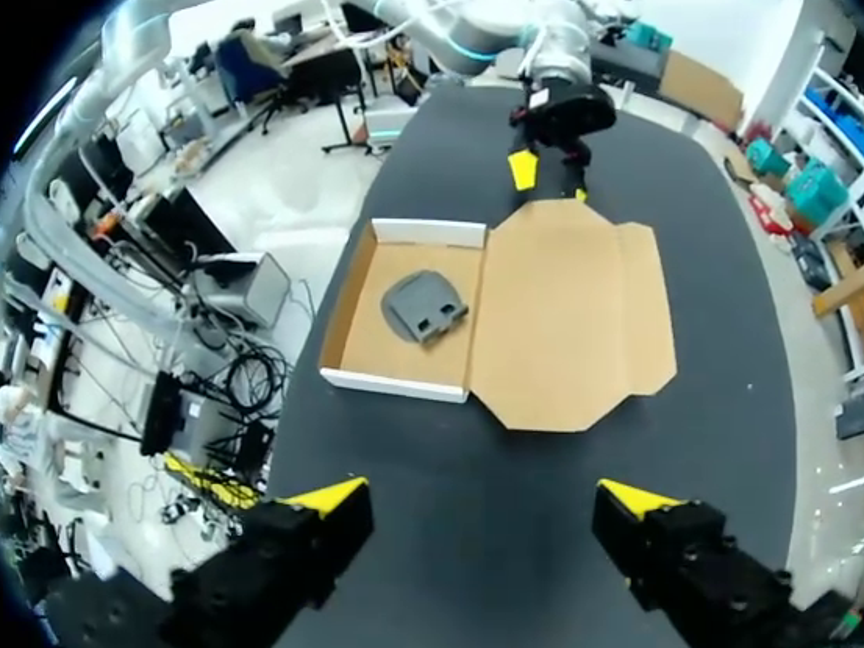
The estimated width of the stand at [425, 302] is 3.2 in.
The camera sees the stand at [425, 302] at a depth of 13.5 in.
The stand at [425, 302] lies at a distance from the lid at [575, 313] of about 6.1 in.
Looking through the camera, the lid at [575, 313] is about 11.5 in away.
